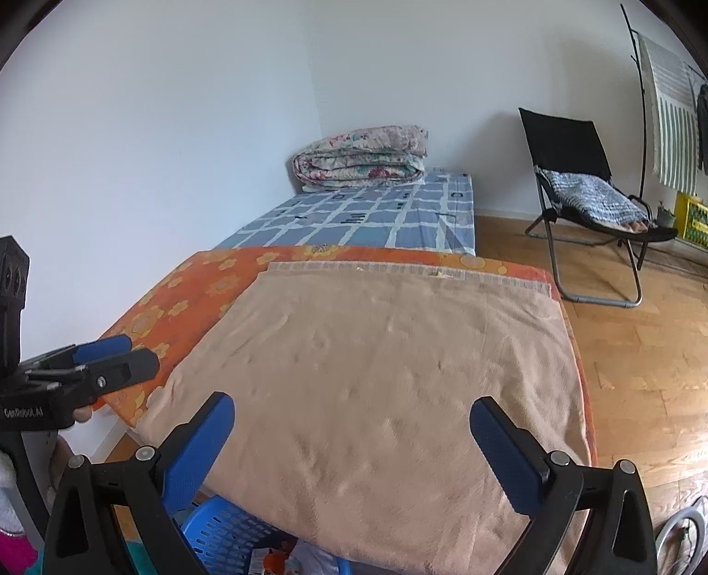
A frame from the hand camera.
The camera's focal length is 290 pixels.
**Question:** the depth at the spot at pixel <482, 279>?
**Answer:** The spot at pixel <482, 279> sits 54.4 cm from the camera.

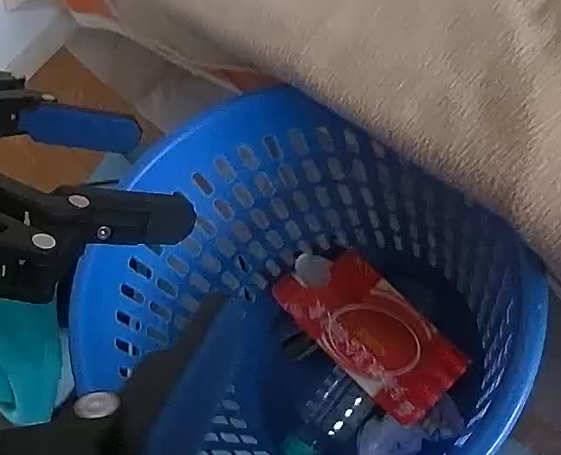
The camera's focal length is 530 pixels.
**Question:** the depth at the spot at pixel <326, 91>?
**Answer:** The spot at pixel <326, 91> sits 23.2 cm from the camera.

